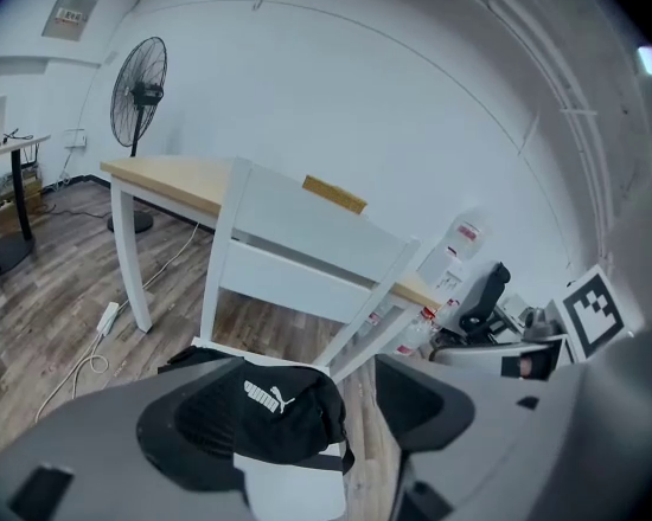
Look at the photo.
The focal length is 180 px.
* **camera-nearest of the chair at (308, 251) and the spot at (283, 199):** the spot at (283, 199)
* **the spot at (326, 360)-the spot at (470, 199) closer to camera:** the spot at (326, 360)
* **the spot at (402, 123) distance to camera:** 115 cm
* **straight-line distance the spot at (241, 253) to the spot at (326, 360):** 39 cm
* **depth margin the spot at (359, 316) over the spot at (241, 253):** 11 cm
* **distance camera to the spot at (189, 204):** 32 cm
